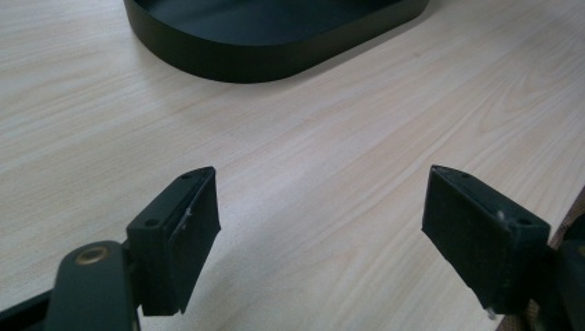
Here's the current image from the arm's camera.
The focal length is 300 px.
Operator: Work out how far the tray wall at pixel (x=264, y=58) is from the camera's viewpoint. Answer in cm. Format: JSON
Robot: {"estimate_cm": 18.0}
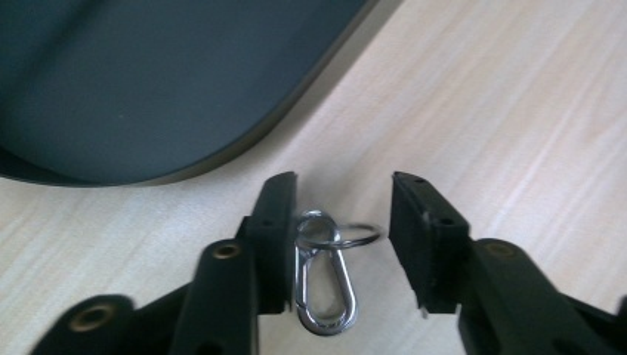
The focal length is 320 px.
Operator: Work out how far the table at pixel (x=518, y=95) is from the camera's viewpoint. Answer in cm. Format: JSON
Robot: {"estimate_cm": 14.3}
